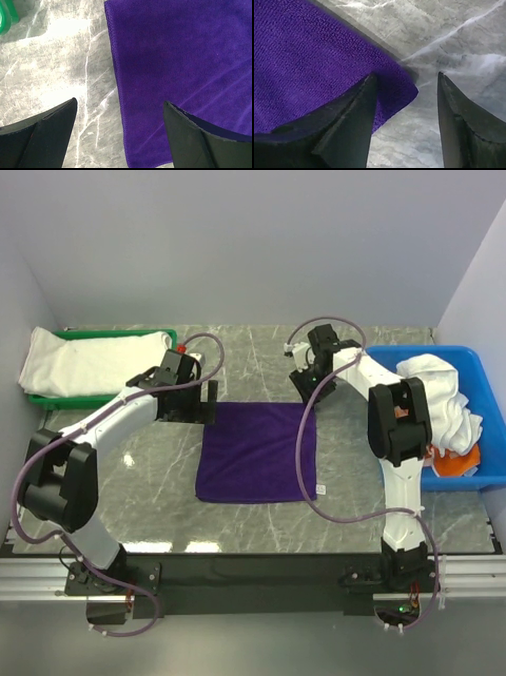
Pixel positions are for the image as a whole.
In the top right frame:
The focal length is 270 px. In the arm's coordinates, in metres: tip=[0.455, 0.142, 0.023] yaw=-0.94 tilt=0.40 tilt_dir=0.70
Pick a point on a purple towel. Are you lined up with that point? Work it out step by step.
Purple towel: at (259, 55)
Where the gripper would land: (406, 77)
Offset right in the image ≈ -0.081 m
Offset up in the image ≈ 0.013 m
Image right, in the arm's axes = (cos(yaw), sin(yaw)) = (cos(-0.94), sin(-0.94)) = (0.590, -0.808)
Image up, in the arm's axes = (-sin(yaw), cos(yaw)) = (0.808, 0.590)
Move = offset right * image right + offset up * image up = -0.081 * (0.590, -0.808) + 0.013 * (0.808, 0.590) = (-0.037, 0.073) m
New position = tip + move = (0.455, 0.142) + (-0.037, 0.073) = (0.418, 0.215) m
Distance to move = sqrt((-0.037)^2 + 0.073^2) = 0.082 m
Lined up (within 0.02 m)? 0.082 >= 0.02, so no
